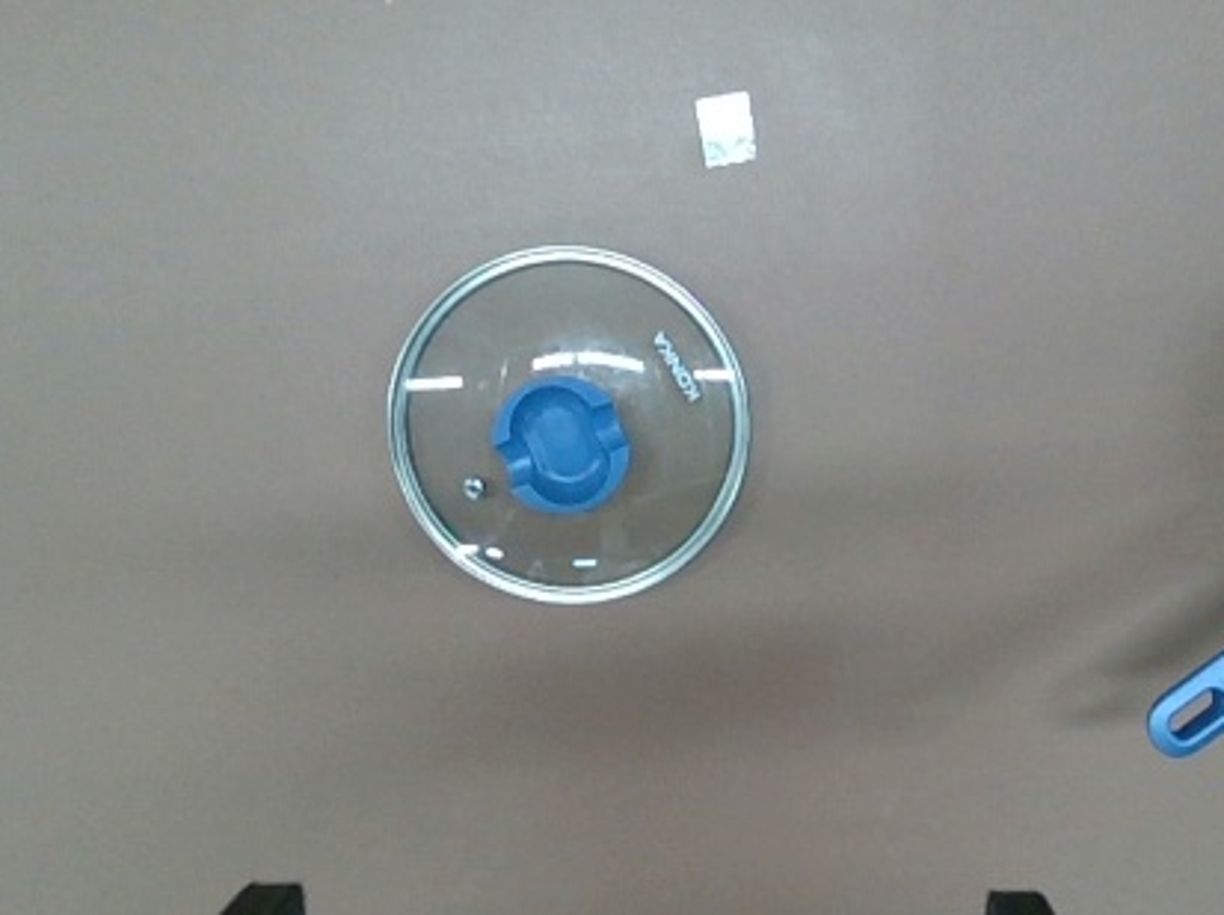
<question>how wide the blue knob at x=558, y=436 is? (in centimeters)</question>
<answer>approximately 5.1 centimeters</answer>
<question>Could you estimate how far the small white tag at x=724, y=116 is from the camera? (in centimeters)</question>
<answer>approximately 53.0 centimeters</answer>
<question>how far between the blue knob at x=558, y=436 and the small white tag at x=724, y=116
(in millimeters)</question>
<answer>approximately 169 millimeters</answer>
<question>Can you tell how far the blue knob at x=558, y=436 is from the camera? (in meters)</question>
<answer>approximately 0.498 meters</answer>
